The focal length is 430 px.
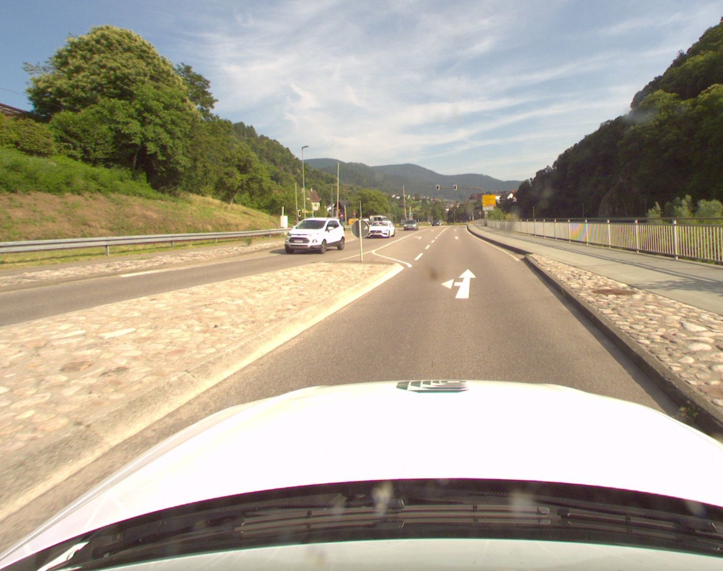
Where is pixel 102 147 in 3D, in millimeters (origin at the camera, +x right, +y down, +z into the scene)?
(-22385, -12187, 40185)

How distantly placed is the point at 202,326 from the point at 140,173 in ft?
145

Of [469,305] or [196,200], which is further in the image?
[196,200]

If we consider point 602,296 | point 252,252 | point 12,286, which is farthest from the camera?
point 252,252

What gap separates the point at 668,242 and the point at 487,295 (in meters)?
7.50

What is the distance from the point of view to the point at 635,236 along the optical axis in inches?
529

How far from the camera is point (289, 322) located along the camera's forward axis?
240 inches

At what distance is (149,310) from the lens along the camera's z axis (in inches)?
264

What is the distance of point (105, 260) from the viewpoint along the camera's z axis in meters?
17.0

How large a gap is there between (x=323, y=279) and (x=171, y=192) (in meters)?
46.7

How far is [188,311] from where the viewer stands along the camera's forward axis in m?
6.62

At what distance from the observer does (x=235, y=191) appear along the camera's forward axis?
5957cm

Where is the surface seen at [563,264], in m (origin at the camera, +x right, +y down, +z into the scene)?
(5.77, -0.54, 11.54)

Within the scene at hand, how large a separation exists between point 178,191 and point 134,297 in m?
43.5

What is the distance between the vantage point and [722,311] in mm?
5550

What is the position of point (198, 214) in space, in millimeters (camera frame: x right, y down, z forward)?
(-15343, -7043, 43818)

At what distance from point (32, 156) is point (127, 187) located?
633 centimetres

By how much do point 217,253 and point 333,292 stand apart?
1237cm

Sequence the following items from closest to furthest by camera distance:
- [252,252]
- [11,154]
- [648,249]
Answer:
[648,249] < [252,252] < [11,154]

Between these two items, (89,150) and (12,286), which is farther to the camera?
(89,150)

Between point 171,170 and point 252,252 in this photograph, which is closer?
point 252,252

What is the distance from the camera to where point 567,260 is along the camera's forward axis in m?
12.6

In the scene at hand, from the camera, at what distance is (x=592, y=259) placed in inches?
488
